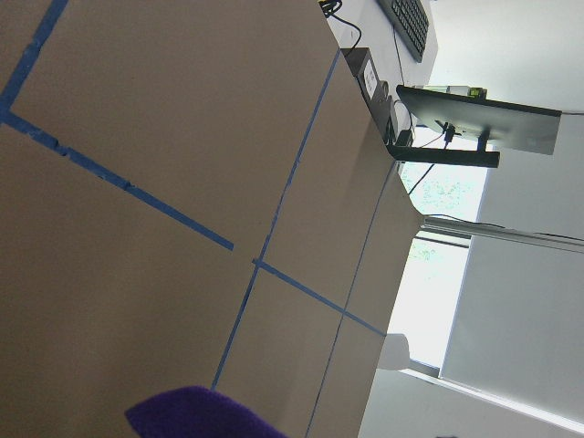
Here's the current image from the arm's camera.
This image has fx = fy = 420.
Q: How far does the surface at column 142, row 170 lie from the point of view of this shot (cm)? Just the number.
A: 43.0
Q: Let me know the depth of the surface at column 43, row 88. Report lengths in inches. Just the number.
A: 13.2
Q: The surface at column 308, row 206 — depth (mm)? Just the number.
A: 739
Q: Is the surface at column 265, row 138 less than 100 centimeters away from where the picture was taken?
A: Yes.
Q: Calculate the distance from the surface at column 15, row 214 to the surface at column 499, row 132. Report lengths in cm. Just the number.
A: 98.8
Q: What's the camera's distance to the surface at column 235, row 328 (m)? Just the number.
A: 0.618
